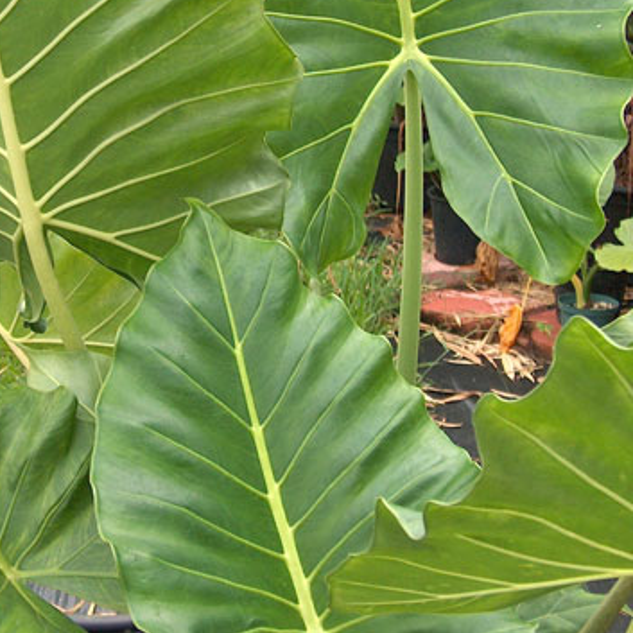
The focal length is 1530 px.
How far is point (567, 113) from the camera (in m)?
1.414
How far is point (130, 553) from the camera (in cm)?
108.0
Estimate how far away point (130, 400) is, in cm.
111.1
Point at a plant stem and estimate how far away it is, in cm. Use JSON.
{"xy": [411, 237], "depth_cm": 145.5}
